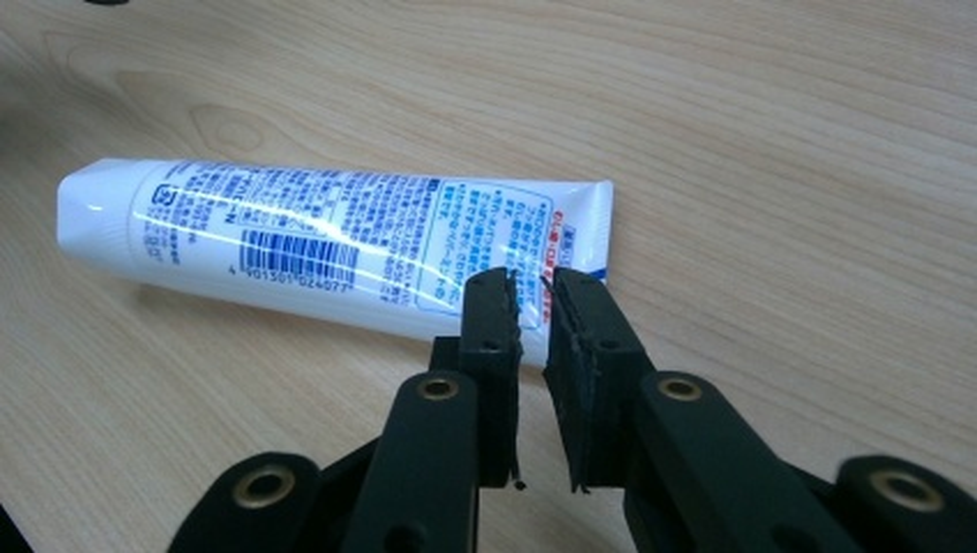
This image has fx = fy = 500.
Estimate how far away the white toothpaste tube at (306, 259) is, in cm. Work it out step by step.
True size ~ 15.3 cm
Endpoints: (60, 246), (605, 275)
Size in the image = sqrt((605 - 60)**2 + (275 - 246)**2) = 546 px
Distance from the camera = focal length * true size / size in the image = 500 * 15.3 / 546 = 14.0 cm
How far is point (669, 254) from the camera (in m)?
0.146
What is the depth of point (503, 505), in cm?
12.1
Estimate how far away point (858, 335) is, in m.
0.127
